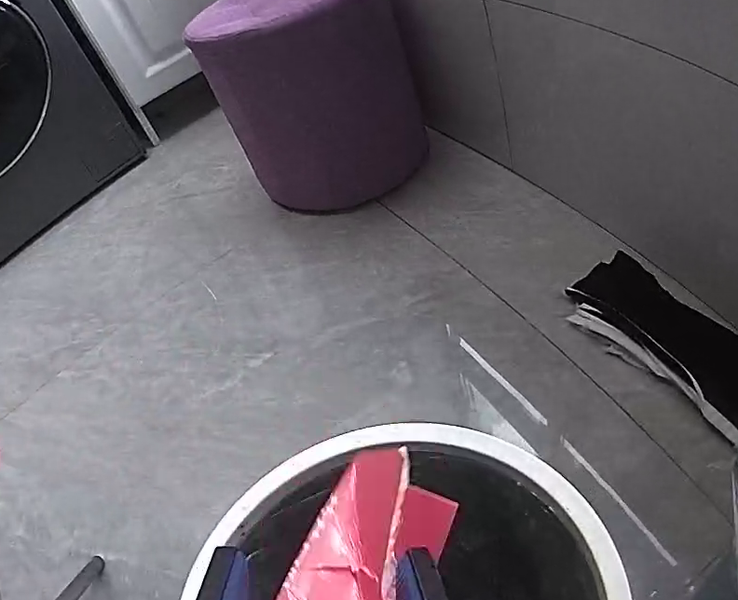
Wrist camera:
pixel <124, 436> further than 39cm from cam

Yes.

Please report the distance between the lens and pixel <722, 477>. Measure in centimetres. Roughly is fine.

Roughly 50cm.

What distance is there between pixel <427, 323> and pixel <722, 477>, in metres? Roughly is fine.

Roughly 0.40m.

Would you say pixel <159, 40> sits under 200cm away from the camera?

Yes.

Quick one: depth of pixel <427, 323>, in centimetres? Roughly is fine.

Roughly 73cm.

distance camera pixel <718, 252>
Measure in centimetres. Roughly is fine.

Roughly 58cm.

